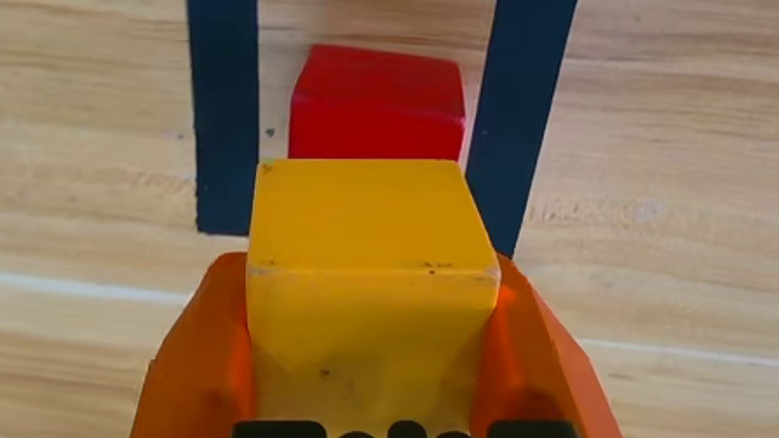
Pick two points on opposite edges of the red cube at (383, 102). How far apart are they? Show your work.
Physical span ≈ 3.9 cm
Endpoints: (292, 101), (462, 103)
Span in the image = √((462 − 292)² + (103 − 101)²) = 170 px
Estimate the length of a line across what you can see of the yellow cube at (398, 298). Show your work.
Physical span ≈ 4.1 cm
Endpoints: (248, 298), (495, 298)
Span in the image = 495 − 248 = 247 px
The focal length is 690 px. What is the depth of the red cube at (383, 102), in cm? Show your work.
Distance = focal length × physical span ÷ span in the image = 690 × 3.9 ÷ 170 = 15.8 cm
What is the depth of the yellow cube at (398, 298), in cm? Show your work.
Distance = focal length × physical span ÷ span in the image = 690 × 4.1 ÷ 247 = 11.5 cm
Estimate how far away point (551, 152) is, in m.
0.196
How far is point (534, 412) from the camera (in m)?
0.100
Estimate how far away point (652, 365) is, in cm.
23.4
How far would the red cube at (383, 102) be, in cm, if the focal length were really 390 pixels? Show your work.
Distance = focal length × physical span ÷ span in the image = 390 × 3.9 ÷ 170 = 8.9 cm
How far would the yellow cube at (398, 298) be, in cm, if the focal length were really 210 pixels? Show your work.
Distance = focal length × physical span ÷ span in the image = 210 × 4.1 ÷ 247 = 3.5 cm
